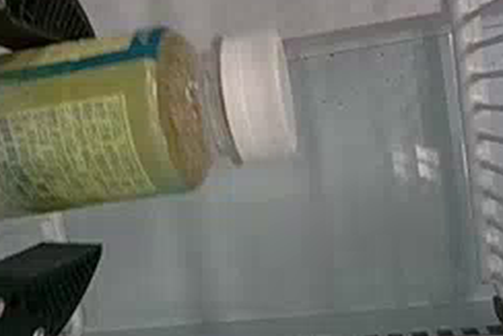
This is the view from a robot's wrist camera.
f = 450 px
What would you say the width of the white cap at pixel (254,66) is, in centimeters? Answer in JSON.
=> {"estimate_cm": 1.9}
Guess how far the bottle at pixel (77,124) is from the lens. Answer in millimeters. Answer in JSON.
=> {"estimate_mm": 127}
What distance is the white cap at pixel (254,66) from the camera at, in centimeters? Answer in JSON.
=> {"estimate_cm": 13.0}
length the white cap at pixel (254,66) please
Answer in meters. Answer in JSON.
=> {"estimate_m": 0.038}
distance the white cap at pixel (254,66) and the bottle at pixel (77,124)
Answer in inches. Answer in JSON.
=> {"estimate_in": 2.1}
